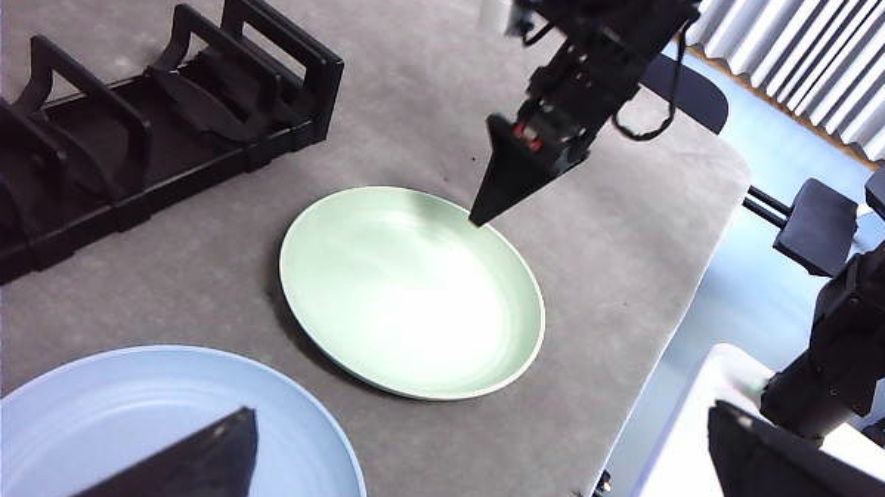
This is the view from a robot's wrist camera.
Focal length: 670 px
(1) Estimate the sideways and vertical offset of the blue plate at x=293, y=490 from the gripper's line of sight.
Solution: Left: 107 millimetres and down: 166 millimetres
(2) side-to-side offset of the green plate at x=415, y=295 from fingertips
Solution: Left: 52 millimetres
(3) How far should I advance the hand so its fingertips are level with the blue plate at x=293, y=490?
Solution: 200 millimetres
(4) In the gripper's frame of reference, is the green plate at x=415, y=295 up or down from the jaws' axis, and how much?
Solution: Down: 111 millimetres
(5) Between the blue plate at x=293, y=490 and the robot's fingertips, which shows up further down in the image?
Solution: The blue plate at x=293, y=490
